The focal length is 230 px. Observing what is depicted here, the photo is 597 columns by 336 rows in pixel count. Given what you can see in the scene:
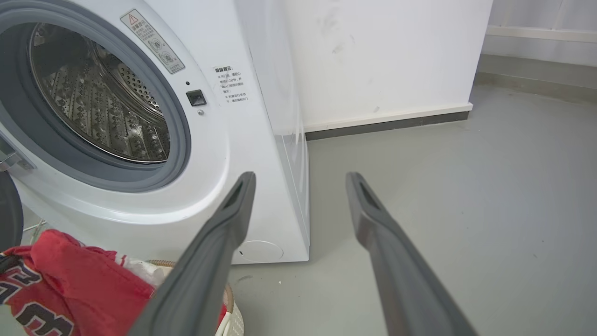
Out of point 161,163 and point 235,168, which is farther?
point 161,163

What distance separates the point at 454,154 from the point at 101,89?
111.5cm

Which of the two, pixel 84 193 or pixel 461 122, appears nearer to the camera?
pixel 84 193

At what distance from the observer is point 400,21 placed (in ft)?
2.461

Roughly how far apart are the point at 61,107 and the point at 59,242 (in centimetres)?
38.0

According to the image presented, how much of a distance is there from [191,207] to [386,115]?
81.5cm

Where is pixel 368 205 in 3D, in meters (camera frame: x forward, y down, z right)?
(0.094, 0.016, 0.030)

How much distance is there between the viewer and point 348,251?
2.018 ft

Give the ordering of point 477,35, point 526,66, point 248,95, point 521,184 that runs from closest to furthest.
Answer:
point 248,95 → point 521,184 → point 477,35 → point 526,66

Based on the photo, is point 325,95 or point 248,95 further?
point 325,95

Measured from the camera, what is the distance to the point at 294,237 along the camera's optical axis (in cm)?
52.1

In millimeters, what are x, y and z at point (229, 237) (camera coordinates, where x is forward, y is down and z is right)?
(83, 26, -24)

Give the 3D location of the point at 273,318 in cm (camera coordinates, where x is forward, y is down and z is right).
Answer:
(52.1, 35.3, -5.3)

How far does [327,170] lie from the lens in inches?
34.87

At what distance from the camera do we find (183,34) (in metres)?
0.261

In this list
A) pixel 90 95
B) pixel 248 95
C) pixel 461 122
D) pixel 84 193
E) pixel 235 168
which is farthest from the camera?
pixel 461 122

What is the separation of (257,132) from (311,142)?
2.386ft

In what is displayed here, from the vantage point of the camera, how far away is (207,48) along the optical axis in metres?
0.270

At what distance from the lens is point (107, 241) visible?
0.566 meters

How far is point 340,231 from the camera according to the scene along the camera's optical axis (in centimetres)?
66.6

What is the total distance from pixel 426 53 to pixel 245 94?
0.791 metres

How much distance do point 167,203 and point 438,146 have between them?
906 millimetres

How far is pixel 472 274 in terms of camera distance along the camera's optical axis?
51.1 centimetres
